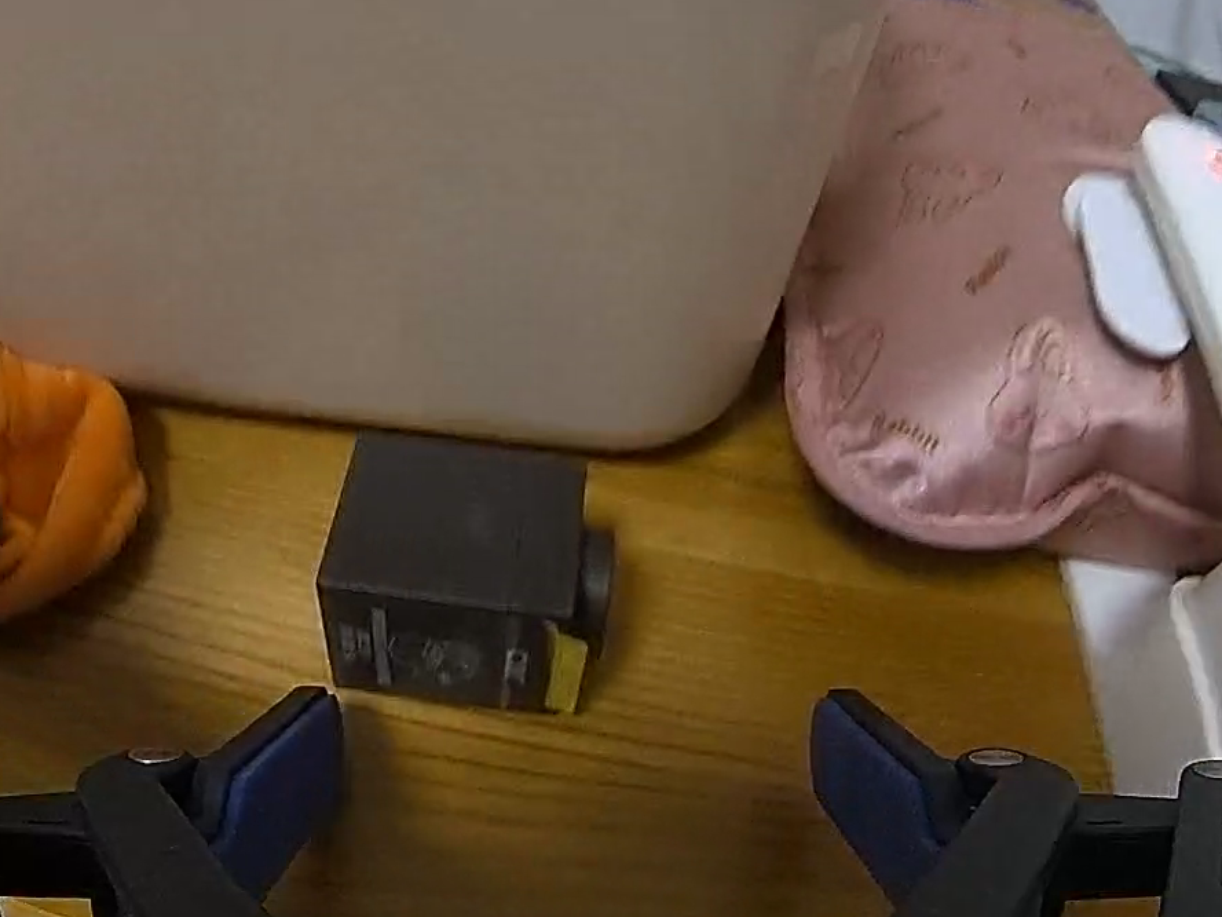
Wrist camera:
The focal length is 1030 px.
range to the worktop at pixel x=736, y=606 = 19.6 cm
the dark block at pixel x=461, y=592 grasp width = 4.6 cm
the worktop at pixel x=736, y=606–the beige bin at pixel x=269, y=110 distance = 12.3 cm
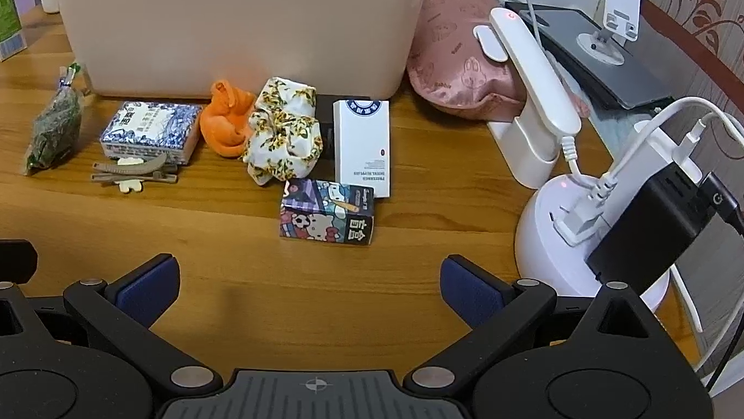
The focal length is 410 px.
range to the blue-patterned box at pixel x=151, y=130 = 25.8 cm
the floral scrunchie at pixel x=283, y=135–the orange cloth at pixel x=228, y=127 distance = 5.0 cm
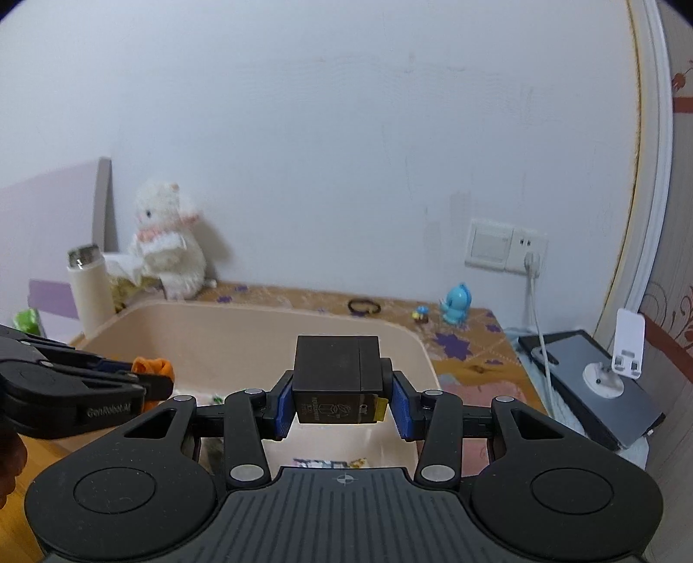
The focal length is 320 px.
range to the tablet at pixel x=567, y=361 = 51.5 cm
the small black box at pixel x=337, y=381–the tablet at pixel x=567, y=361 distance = 59.0 cm
